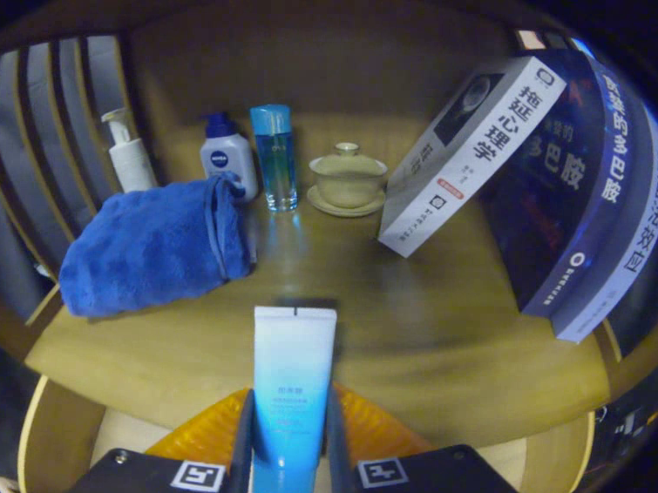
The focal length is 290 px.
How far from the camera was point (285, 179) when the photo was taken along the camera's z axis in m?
0.30

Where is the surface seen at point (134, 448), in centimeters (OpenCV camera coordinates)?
(-19.8, 23.6, 16.9)

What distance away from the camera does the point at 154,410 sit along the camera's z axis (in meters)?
0.12

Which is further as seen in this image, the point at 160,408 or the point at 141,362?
the point at 141,362

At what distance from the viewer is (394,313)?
203 millimetres

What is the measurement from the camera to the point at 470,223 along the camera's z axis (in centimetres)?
31.8

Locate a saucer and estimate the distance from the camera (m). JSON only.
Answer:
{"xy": [341, 212], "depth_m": 0.297}

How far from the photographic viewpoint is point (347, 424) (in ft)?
0.30

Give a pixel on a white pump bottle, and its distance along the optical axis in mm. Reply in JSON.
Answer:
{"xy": [130, 154], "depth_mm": 261}

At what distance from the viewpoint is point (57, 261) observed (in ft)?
1.28

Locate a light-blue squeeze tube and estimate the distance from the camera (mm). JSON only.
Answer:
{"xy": [293, 375], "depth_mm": 118}

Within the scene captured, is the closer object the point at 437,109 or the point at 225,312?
the point at 225,312

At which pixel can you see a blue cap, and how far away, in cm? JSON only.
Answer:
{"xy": [218, 127], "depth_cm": 27.8}

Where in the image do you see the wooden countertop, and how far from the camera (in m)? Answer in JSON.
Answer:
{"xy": [424, 324], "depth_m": 0.194}

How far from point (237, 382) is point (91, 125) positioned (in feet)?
1.15

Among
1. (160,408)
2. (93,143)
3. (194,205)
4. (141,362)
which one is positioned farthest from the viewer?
(93,143)

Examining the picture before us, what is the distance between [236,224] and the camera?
206 mm

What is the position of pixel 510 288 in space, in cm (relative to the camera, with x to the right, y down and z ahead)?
(17.1, 3.8, 22.6)

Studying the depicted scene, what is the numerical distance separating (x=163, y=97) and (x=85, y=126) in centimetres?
11.9

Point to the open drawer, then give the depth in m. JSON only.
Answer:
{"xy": [129, 433], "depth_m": 0.182}

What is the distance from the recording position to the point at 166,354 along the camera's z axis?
0.16m

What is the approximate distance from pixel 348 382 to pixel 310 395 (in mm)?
47
